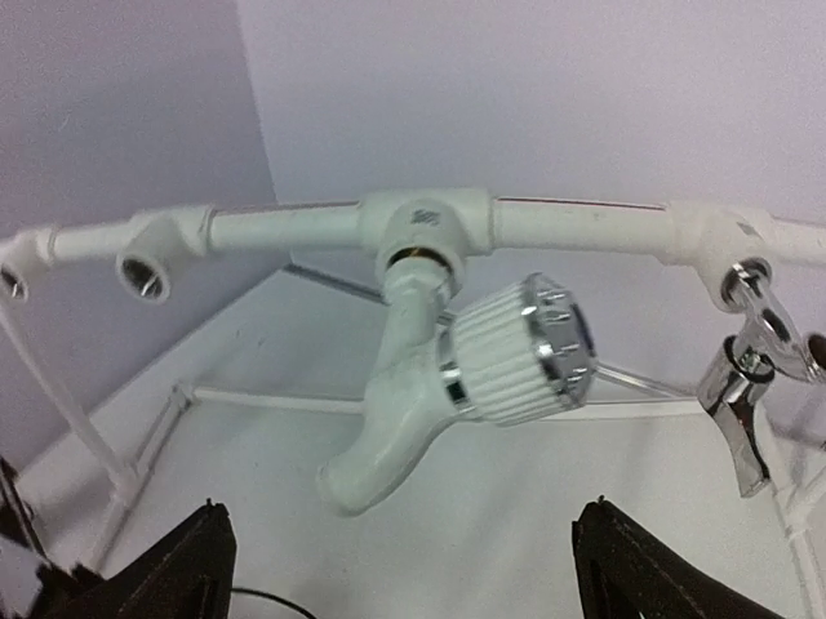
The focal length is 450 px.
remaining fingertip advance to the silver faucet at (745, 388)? Something like 2.5 inches.
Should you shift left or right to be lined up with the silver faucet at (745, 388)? Right, that's it.
